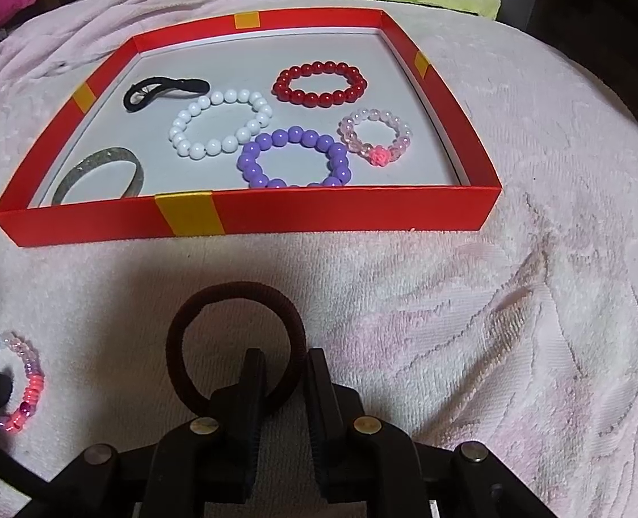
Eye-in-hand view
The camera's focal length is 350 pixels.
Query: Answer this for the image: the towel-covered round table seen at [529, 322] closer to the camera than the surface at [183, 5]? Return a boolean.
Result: True
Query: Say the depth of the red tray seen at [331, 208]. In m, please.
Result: About 0.145 meters.
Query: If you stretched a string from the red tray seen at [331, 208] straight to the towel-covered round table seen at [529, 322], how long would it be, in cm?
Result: Somewhere around 9.9 centimeters.
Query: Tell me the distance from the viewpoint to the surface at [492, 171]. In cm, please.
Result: Around 14.7 centimeters.
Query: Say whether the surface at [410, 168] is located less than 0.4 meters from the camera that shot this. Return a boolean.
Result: True
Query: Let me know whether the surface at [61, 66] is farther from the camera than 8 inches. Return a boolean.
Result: True
